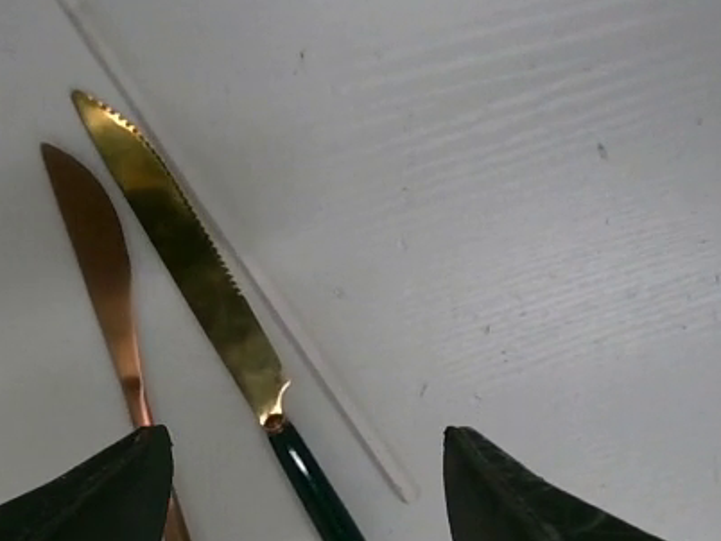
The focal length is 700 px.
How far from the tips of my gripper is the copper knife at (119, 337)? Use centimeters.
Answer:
9.3 centimeters
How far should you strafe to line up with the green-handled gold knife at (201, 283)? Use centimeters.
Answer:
left 3.2 centimeters
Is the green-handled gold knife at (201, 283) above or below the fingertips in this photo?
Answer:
above
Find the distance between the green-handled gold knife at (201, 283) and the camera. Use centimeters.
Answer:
21.2 centimeters
